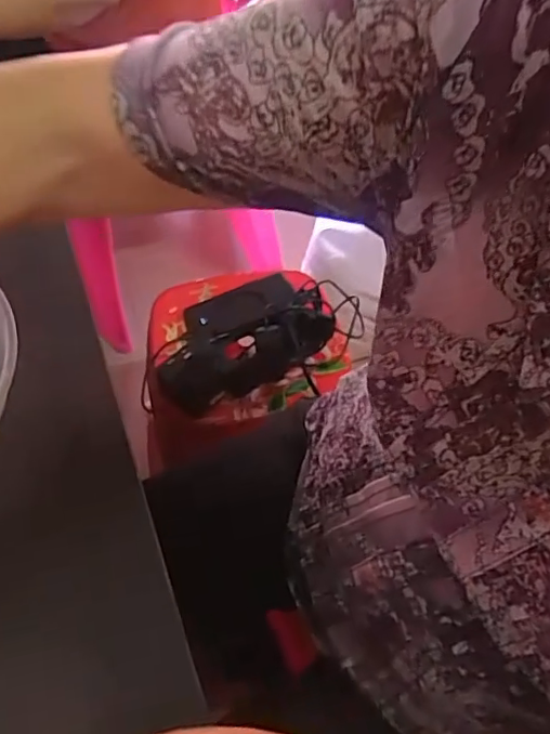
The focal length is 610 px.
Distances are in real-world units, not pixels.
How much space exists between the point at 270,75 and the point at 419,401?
0.159 meters

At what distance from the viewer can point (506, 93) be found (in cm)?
20.5

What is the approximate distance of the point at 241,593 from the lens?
0.534m

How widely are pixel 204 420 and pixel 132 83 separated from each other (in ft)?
1.757

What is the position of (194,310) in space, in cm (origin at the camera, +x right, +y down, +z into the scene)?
(-11.3, -7.7, 82.5)

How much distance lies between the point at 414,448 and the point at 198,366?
45.9 centimetres

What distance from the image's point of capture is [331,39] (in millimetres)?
219

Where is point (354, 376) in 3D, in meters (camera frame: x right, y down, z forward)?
(0.061, 0.008, 0.484)

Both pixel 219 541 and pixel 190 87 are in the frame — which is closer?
pixel 190 87

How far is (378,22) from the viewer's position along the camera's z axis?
0.211m

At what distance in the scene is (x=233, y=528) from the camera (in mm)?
543

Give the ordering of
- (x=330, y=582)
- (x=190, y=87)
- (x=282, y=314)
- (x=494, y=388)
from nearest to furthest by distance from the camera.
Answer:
(x=190, y=87)
(x=494, y=388)
(x=330, y=582)
(x=282, y=314)

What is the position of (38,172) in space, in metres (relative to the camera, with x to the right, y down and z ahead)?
(-0.107, -0.087, 0.267)

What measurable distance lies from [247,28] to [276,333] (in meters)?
0.517

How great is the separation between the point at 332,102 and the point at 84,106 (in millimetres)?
112

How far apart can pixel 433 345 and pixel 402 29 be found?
0.132 metres

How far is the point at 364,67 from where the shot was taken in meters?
0.217

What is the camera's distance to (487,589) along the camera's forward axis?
298 mm

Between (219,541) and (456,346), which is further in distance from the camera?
(219,541)

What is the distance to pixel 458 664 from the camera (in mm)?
329

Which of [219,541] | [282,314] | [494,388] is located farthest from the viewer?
[282,314]

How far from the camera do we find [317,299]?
2.637ft

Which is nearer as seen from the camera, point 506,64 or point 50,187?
point 506,64
